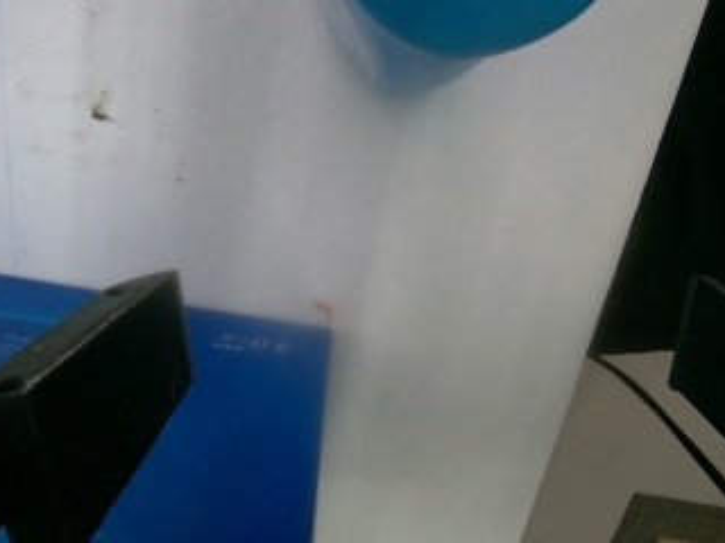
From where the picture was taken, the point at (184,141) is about 22.6 cm away.
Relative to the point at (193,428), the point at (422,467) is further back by 11.5 cm.
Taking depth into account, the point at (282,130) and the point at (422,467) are 20.2 cm apart.
